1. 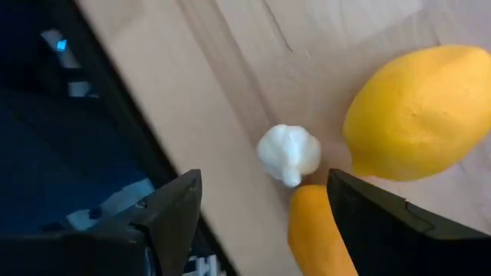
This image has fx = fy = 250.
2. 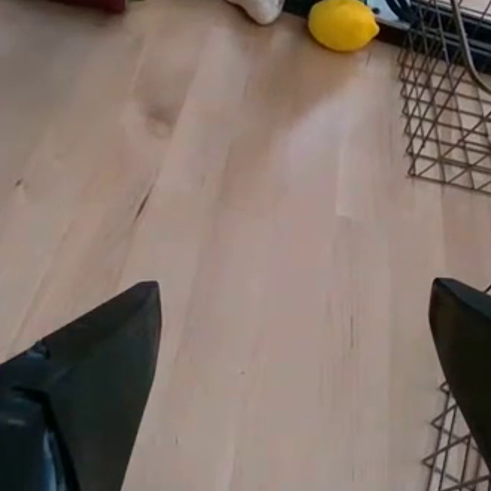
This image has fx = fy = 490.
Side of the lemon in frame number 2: right.
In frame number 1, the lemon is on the right.
